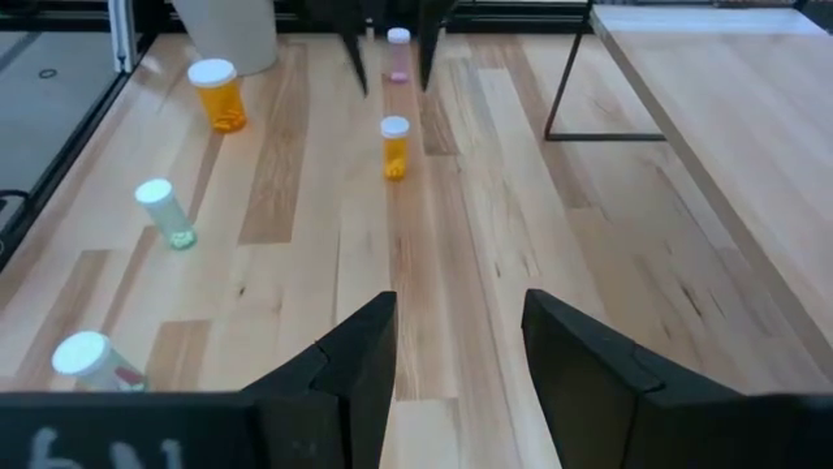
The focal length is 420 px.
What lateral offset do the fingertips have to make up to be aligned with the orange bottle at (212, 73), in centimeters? Left 22.5 centimetres
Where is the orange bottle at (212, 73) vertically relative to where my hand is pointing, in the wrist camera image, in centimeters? Up 6.2 centimetres
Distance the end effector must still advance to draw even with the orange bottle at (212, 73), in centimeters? 36.4 centimetres
